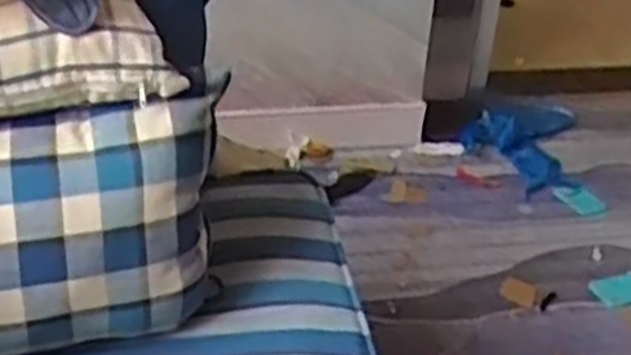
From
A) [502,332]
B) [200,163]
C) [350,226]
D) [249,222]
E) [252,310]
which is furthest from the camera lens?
[350,226]

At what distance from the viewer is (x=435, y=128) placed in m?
2.32

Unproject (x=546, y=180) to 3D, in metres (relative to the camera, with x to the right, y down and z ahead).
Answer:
(0.520, 0.007, 2.244)

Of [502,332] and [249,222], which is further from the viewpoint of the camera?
[502,332]

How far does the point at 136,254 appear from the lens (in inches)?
41.33

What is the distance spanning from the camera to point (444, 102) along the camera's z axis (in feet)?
7.49

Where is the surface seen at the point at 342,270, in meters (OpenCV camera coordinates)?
(0.036, 0.123, 1.286)

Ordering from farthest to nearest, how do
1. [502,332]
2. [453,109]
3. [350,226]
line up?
[453,109]
[350,226]
[502,332]

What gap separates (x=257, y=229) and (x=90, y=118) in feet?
1.24

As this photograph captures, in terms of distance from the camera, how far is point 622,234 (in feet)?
6.84

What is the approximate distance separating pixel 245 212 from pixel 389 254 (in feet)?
2.06

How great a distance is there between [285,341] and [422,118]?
1.16 meters

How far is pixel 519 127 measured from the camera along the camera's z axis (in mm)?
2363

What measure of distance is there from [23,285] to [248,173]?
55.5 centimetres

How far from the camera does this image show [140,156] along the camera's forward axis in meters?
1.04

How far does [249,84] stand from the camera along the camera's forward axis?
204.7 centimetres

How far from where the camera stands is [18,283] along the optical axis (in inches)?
39.24

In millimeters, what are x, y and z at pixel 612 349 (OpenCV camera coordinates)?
(531, 309, 1778)

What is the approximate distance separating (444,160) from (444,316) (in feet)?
1.68

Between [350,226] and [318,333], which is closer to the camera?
[318,333]

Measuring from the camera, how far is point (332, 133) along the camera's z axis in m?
2.21

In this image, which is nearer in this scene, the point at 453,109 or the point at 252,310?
the point at 252,310

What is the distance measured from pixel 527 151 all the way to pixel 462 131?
0.16 m
